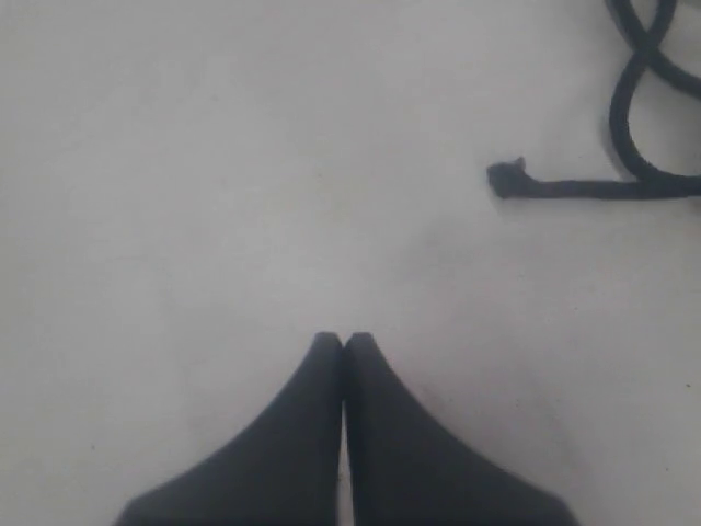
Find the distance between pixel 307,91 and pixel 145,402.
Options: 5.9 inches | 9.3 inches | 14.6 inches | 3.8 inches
5.9 inches
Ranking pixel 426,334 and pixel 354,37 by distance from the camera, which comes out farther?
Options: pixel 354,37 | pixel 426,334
pixel 354,37
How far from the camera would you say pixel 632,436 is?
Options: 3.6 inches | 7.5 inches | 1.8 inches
7.5 inches
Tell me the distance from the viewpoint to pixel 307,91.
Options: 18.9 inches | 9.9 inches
9.9 inches
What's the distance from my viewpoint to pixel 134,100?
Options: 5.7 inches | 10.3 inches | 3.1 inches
10.3 inches
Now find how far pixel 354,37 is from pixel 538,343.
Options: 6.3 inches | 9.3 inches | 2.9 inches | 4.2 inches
6.3 inches
